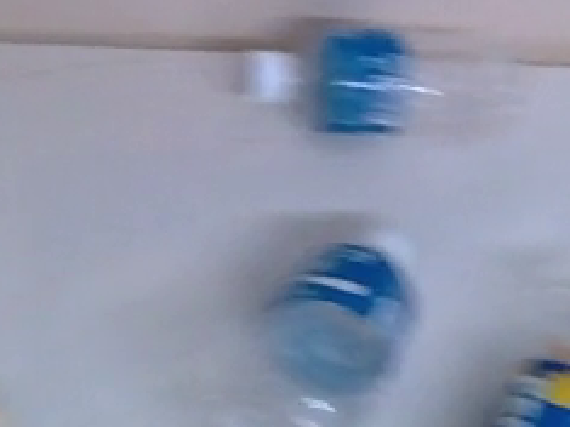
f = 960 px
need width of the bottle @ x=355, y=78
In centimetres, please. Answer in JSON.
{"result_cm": 6.3}
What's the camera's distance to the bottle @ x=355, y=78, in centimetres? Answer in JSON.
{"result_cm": 53.9}
